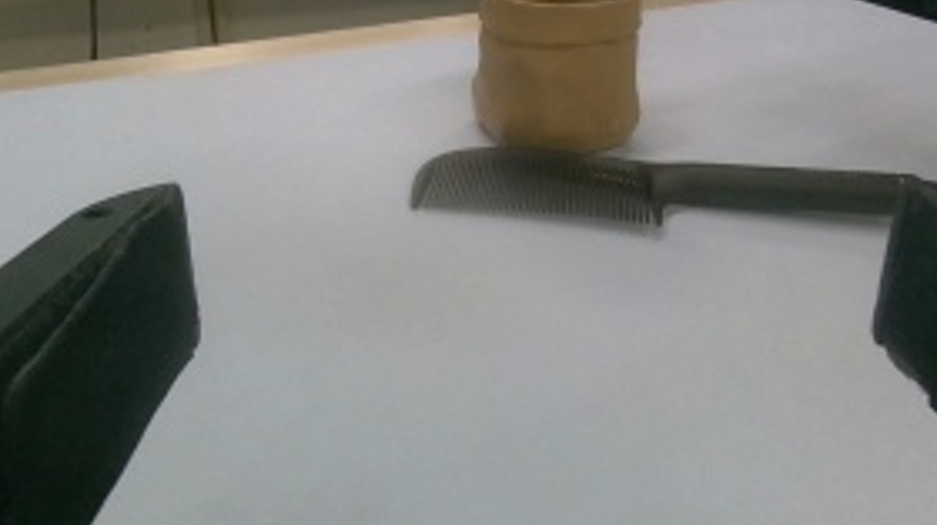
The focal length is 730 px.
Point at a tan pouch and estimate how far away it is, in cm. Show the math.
Pixel: (553, 85)
Edges: (478, 56), (635, 67)
Apparent span = √((635 - 478)² + (67 - 56)²) = 157 px
Physical span ≈ 7.5 cm
Depth = focal length × physical span / apparent span = 730 × 7.5 / 157 = 34.9 cm
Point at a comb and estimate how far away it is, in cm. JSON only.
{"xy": [490, 178], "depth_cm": 32.9}
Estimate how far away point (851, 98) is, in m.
0.446
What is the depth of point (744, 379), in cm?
23.1
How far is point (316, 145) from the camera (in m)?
0.357
